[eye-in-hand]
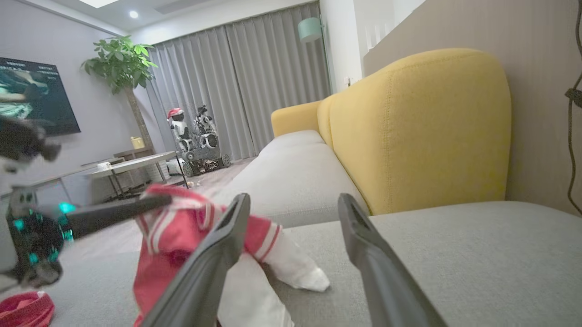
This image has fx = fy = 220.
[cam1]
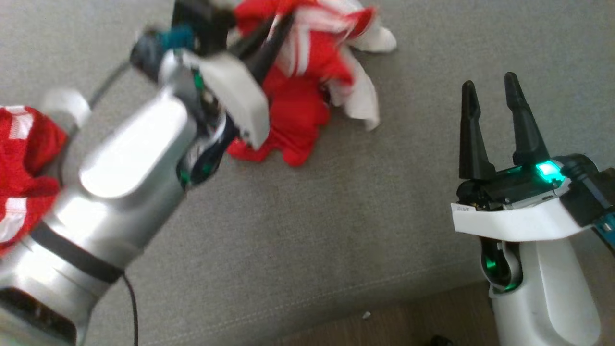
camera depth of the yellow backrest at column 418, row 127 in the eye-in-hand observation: 1.6 feet
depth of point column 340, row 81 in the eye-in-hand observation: 8.6 feet
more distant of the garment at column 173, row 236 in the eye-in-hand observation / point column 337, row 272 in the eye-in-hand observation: point column 337, row 272 in the eye-in-hand observation
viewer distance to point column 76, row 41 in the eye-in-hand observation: 8.4 feet
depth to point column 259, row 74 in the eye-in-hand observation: 11.6 feet
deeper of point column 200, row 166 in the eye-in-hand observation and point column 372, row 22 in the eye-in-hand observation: point column 200, row 166 in the eye-in-hand observation
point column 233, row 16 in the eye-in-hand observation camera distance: 10.8 feet
